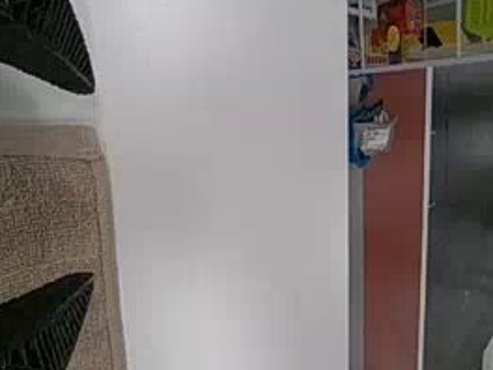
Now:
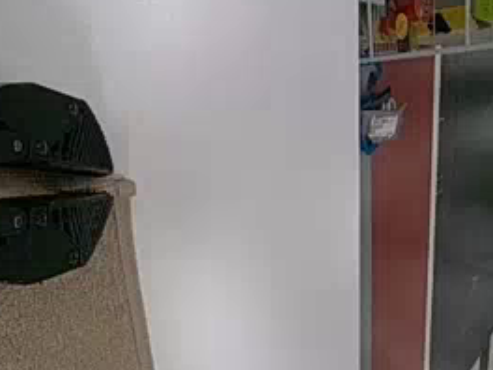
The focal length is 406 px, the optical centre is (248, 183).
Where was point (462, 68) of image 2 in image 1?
[453, 82]
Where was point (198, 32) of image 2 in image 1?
[173, 27]
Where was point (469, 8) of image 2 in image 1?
[460, 23]
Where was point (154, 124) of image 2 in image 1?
[121, 124]
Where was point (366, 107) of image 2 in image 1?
[358, 119]
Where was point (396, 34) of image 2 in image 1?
[388, 46]
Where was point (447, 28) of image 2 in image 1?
[438, 42]
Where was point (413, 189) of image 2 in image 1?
[405, 202]
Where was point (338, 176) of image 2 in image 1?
[326, 185]
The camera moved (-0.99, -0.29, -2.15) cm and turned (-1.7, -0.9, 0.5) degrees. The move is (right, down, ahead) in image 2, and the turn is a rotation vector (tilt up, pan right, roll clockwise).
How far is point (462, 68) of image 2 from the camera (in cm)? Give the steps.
Same point in image 1: (453, 82)
Lens distortion: small
Corrected for the turn = (453, 82) rotated by (1.7, 0.9, -0.5) degrees = (462, 66)
Shift in y = 66 - 68 = -2 px, too small to triangulate
Estimated depth ≈ 300.1 cm
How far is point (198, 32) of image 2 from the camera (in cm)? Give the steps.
Same point in image 1: (173, 27)
Lens distortion: small
Corrected for the turn = (173, 27) rotated by (1.7, 0.9, -0.5) degrees = (177, 14)
Shift in x = 177 - 198 = -21 px
Pixels from centre = 177 - 248 = -71 px
Depth = (focal length · move right - pixels from centre · move ahead) / shift = (406 · (-0.99) - (-71) · (-2.15)) / (-21) = (-401.94 - 152.65) / (-21) = -554.59 / (-21) = 26.4 cm
